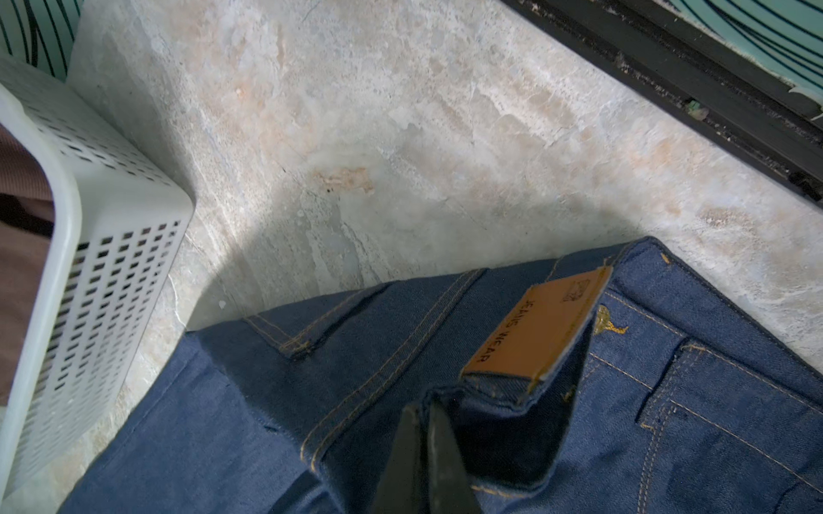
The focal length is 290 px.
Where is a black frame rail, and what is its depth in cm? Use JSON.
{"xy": [632, 38], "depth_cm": 18.1}
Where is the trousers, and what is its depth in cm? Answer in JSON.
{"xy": [673, 418], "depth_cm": 18.4}
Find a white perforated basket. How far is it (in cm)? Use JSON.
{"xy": [121, 209], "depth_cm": 19.2}
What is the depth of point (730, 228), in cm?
17.6
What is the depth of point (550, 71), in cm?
18.7
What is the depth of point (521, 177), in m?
0.20
